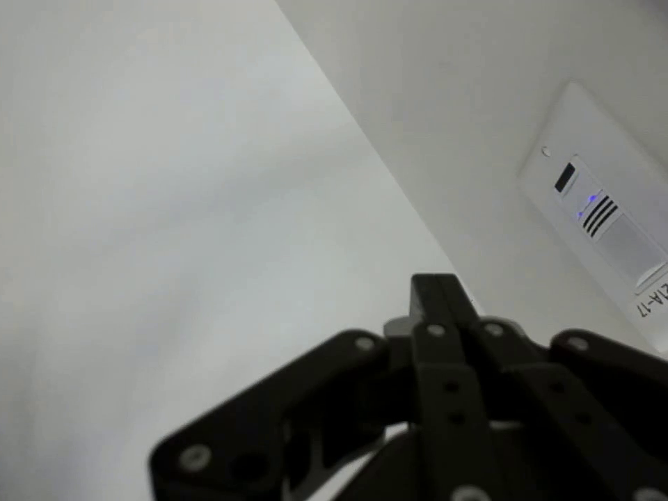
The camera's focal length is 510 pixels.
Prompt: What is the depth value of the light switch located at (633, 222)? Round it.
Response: About 22 cm.

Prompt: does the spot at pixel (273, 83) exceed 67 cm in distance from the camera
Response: No.

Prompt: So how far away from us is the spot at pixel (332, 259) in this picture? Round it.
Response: About 42 cm.

